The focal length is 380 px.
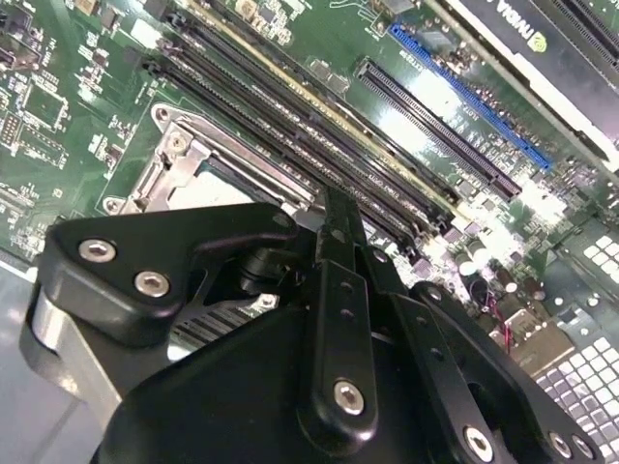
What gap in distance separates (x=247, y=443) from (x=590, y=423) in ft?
0.548

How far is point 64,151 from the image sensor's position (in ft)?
0.597

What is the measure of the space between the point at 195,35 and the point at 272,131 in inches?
1.92

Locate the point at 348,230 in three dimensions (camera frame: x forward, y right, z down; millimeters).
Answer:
(131, 14, 0)

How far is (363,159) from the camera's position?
0.573ft

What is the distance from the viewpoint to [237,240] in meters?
0.097

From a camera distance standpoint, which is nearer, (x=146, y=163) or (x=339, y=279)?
(x=339, y=279)

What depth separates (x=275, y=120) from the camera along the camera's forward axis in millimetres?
168

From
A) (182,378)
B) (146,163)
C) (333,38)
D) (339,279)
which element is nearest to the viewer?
(182,378)

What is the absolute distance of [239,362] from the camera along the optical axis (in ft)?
0.222

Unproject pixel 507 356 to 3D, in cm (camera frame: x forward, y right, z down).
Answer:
(10.3, 5.4, 3.4)

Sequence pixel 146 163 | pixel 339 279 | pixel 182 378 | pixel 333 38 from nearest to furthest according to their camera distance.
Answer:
pixel 182 378
pixel 339 279
pixel 333 38
pixel 146 163

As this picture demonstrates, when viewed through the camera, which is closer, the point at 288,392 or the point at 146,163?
the point at 288,392

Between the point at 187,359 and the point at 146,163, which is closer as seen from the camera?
the point at 187,359

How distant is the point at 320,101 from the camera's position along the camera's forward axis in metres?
0.164

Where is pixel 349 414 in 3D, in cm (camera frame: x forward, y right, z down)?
(6.0, 0.7, 2.9)

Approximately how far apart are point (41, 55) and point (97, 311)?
0.152 m

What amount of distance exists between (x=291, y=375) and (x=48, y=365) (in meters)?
0.049

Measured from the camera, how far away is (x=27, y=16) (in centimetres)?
15.6

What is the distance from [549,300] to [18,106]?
0.906ft

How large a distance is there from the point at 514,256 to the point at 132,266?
7.38 inches

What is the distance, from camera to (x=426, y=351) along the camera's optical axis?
8.3cm

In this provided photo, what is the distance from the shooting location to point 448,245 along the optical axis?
0.178 meters
